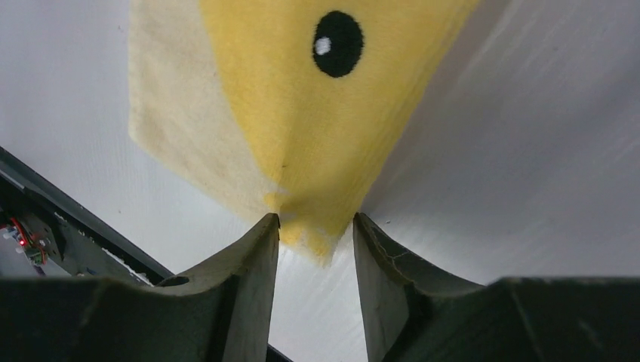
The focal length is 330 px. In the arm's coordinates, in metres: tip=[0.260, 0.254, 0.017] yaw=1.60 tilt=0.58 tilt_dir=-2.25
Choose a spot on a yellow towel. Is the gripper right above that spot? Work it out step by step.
Yellow towel: pixel (278, 83)
Where the gripper would land: (323, 209)
Gap right in the image ≈ -0.019 m
Gap up in the image ≈ 0.059 m
Image right, in the arm's axes = (cos(yaw), sin(yaw)) = (cos(1.60), sin(1.60)) = (-0.029, 1.000)
Image up, in the arm's axes = (-sin(yaw), cos(yaw)) = (-1.000, -0.029)
Move = gap right × image right + gap up × image up = -0.019 × (-0.029, 1.000) + 0.059 × (-1.000, -0.029) = (-0.058, -0.021) m
New position = tip + move = (0.260, 0.254) + (-0.058, -0.021) = (0.202, 0.233) m
Distance to move = √((-0.058)² + (-0.021)²) = 0.062 m
Lined up (within 0.02 m)? 0.062 ≥ 0.02, so no
